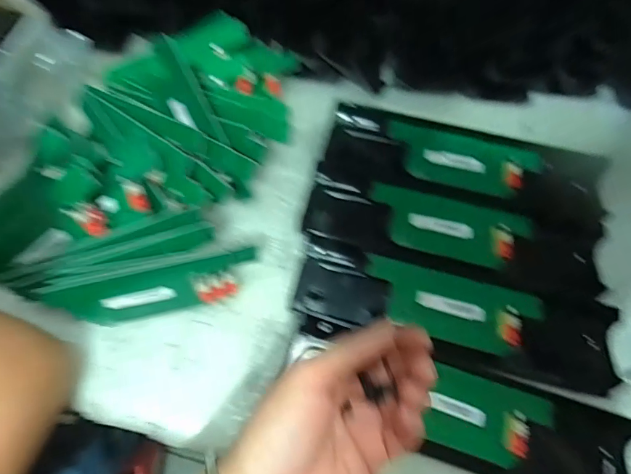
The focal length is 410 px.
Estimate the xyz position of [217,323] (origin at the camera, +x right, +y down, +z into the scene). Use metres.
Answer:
(-0.080, 0.070, 0.328)

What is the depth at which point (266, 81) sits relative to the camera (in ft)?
1.247

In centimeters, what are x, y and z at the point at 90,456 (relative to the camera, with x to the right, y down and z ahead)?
(-27.8, 27.0, 48.5)

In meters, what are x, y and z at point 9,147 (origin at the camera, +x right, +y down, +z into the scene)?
(-0.270, -0.079, 0.341)

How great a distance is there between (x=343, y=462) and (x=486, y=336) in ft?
0.552

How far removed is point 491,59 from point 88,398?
0.442 metres

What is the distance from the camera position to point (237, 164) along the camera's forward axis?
325 mm

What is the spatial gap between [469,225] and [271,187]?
17.6cm

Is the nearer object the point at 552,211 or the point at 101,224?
the point at 101,224

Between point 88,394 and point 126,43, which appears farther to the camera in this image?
point 126,43

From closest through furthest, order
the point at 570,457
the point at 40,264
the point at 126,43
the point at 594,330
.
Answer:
the point at 40,264 < the point at 570,457 < the point at 594,330 < the point at 126,43

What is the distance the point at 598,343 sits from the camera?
1.135 ft

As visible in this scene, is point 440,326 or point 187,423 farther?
point 440,326

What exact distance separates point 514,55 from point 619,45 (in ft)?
0.291

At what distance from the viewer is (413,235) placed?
36.0 centimetres

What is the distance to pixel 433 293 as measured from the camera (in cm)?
34.4

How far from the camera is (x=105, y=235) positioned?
0.295m

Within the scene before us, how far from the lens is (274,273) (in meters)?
0.348

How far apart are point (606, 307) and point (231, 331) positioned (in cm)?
29.6

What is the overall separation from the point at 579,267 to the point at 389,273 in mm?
157

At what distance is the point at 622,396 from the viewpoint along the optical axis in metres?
0.330

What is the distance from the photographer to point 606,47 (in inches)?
15.58

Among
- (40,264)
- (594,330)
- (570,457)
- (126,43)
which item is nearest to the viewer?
(40,264)
